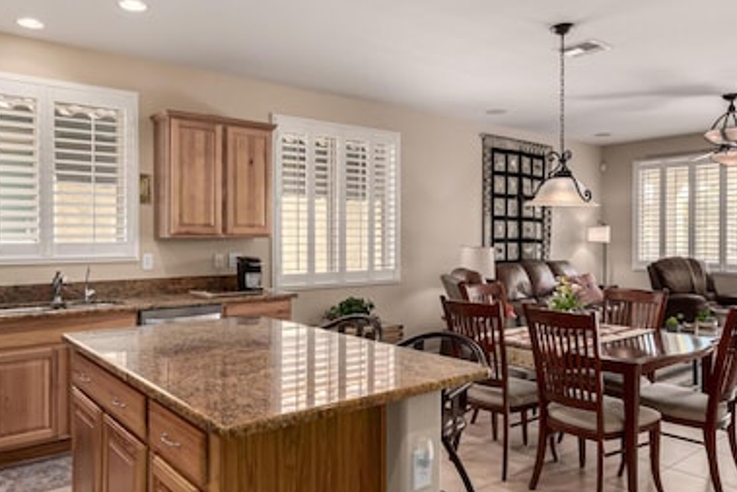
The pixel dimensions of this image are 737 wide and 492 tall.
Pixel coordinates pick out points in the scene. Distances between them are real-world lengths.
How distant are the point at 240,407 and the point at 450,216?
18.5ft

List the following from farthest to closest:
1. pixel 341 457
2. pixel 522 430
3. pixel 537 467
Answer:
1. pixel 522 430
2. pixel 537 467
3. pixel 341 457

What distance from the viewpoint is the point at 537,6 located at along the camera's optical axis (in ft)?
11.9

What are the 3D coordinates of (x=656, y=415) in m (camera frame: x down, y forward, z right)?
(0.90, 3.21, 1.52)

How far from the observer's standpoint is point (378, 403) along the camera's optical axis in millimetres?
1692

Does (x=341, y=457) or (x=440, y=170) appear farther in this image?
(x=440, y=170)

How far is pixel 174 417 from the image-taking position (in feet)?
5.66

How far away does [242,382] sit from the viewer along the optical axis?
6.07 feet

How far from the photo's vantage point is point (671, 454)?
3.92 m

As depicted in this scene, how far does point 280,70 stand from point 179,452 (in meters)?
3.86

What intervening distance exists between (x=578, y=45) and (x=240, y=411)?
150 inches

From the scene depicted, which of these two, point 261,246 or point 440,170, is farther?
point 440,170

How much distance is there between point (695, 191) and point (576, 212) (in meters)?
1.51

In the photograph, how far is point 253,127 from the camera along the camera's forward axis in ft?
15.9

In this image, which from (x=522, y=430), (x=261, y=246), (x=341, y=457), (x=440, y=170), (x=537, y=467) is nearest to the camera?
(x=341, y=457)

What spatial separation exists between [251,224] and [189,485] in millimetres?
3358

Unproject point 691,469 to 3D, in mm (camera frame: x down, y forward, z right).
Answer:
(1344, 3649, 1933)

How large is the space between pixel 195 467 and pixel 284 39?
10.8 ft

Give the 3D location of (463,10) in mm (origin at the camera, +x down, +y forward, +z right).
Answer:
(-1436, 3688, 578)

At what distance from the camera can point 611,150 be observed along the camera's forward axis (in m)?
9.11

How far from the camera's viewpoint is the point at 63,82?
419 centimetres

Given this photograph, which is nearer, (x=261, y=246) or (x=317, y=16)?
(x=317, y=16)

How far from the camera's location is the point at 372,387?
1.76 m
